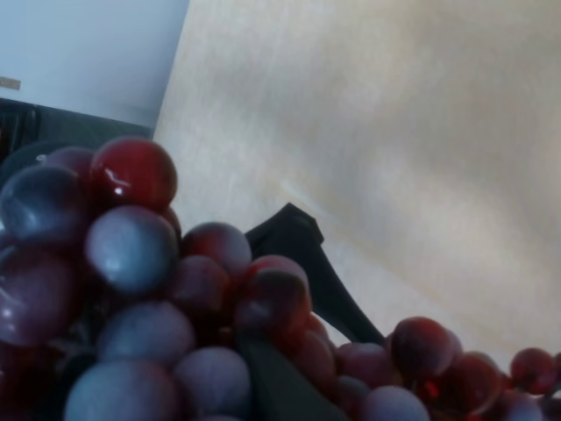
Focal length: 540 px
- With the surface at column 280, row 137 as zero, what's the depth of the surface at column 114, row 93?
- Around 123mm.
